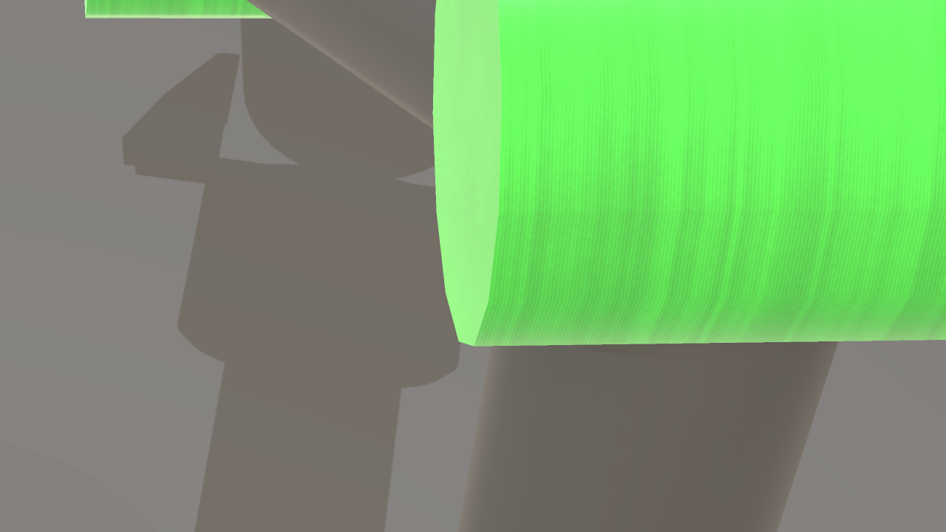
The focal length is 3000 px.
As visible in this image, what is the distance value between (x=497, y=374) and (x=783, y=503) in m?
0.052

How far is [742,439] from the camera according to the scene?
45.7 centimetres

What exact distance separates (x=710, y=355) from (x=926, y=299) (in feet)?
0.116

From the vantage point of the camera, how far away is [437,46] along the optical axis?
458 mm

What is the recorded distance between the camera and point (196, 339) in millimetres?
938

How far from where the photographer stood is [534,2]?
15.66 inches

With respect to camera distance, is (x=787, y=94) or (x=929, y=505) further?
(x=929, y=505)

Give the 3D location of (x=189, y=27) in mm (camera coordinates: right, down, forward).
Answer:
(-96, -81, 1019)

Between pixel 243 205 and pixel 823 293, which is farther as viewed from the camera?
pixel 243 205

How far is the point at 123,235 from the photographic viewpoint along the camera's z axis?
0.960 metres

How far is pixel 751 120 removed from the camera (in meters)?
0.400

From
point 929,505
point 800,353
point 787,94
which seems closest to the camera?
point 787,94

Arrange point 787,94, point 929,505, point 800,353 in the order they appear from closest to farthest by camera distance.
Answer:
point 787,94, point 800,353, point 929,505

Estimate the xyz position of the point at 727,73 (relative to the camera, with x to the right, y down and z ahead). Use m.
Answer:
(0.034, -0.026, 0.400)

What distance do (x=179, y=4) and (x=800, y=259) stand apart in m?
0.261

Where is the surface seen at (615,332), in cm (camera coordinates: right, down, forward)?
(2.0, 0.9, 42.1)

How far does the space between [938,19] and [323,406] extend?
0.539 meters

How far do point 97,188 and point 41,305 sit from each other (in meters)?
0.051

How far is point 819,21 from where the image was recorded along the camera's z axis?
403 mm

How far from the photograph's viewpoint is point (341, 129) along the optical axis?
39.28 inches

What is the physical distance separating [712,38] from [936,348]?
0.582m

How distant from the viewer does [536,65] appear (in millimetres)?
396

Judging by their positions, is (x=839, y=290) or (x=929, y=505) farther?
(x=929, y=505)
